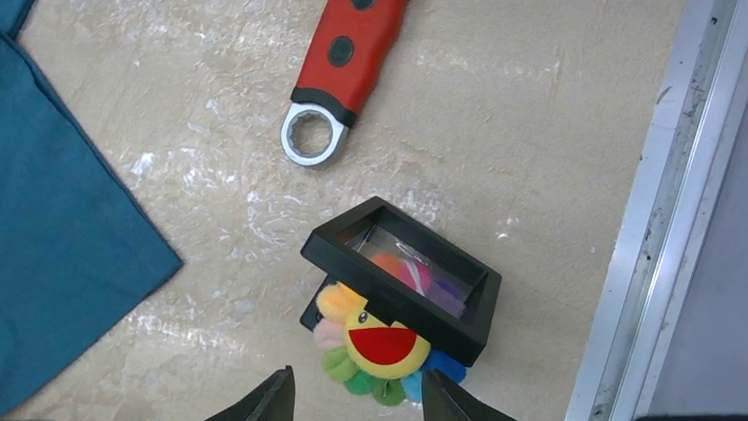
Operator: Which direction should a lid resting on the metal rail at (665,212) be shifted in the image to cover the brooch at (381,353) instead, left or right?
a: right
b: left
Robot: b
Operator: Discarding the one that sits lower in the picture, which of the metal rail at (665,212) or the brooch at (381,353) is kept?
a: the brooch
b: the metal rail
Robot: b
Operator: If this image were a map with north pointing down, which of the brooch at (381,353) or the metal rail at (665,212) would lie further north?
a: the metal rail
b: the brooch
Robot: b
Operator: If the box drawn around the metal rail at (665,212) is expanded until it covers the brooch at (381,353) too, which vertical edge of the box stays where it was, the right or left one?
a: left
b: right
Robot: b
